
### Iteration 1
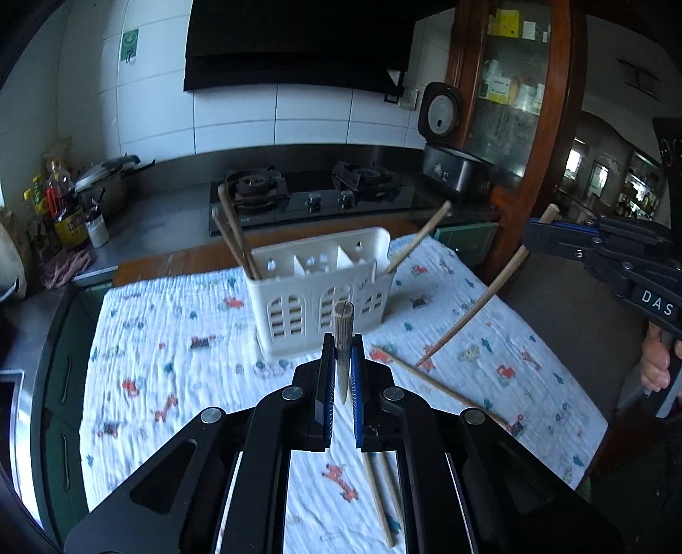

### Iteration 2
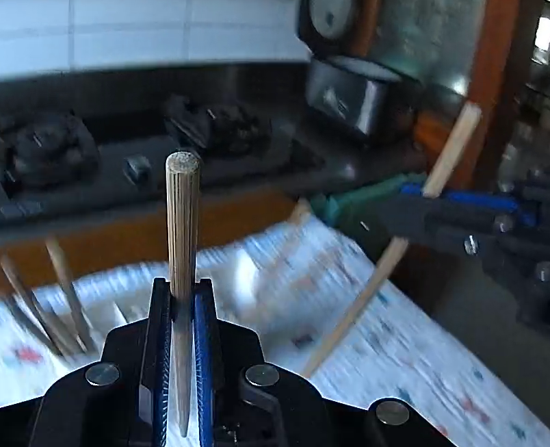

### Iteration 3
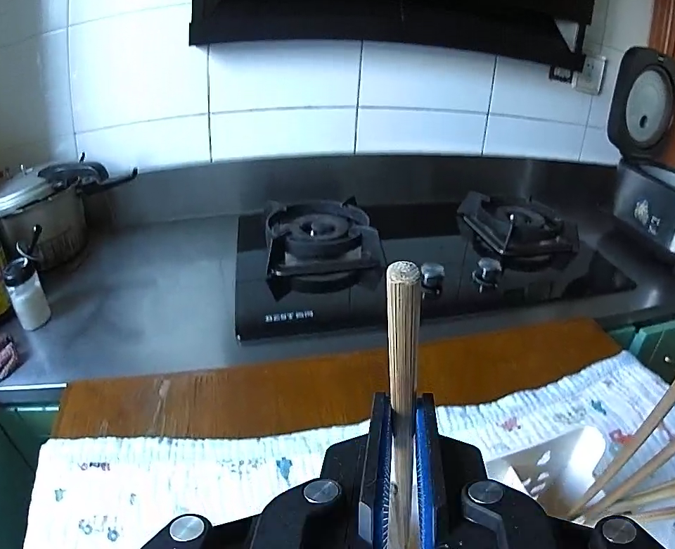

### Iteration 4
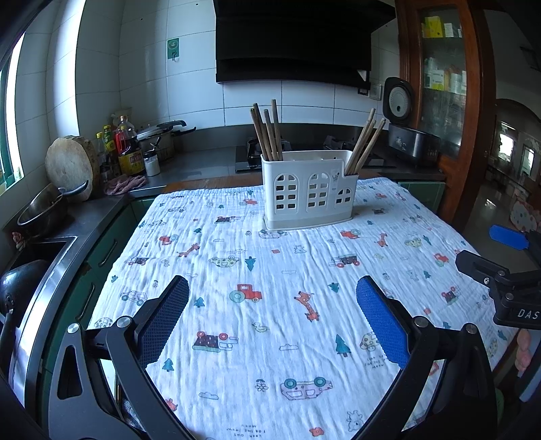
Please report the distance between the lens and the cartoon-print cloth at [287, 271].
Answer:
around 32cm
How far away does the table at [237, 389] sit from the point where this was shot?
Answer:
around 17cm
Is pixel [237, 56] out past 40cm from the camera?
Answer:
yep
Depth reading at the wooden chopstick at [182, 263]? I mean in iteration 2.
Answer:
around 11cm
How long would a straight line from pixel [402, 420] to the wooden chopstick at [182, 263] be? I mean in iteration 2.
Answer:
around 7cm
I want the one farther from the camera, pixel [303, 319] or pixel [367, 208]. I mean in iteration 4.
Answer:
pixel [367, 208]
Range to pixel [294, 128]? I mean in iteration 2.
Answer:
around 113cm
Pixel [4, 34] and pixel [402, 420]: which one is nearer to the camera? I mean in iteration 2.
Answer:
pixel [402, 420]
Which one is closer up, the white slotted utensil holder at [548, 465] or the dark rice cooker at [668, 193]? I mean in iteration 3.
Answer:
the white slotted utensil holder
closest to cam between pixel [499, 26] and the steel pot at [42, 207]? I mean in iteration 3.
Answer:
the steel pot at [42, 207]
